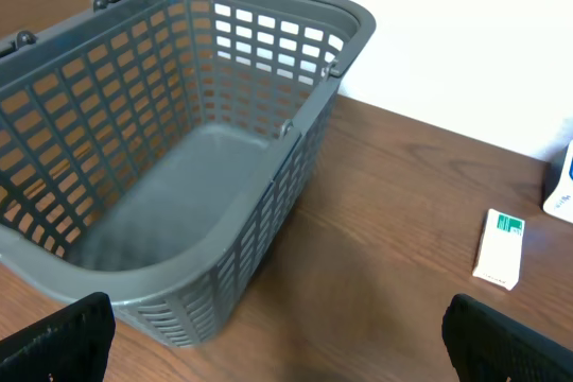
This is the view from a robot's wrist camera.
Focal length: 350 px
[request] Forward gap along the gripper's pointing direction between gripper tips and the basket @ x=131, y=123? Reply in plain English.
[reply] The remaining forward travel before the fingers are even with the basket @ x=131, y=123 is 397mm.
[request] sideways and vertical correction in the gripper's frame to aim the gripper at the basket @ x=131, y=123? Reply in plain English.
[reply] The in-plane displacement from the gripper axis to the basket @ x=131, y=123 amounts to 203mm to the left and 53mm down.
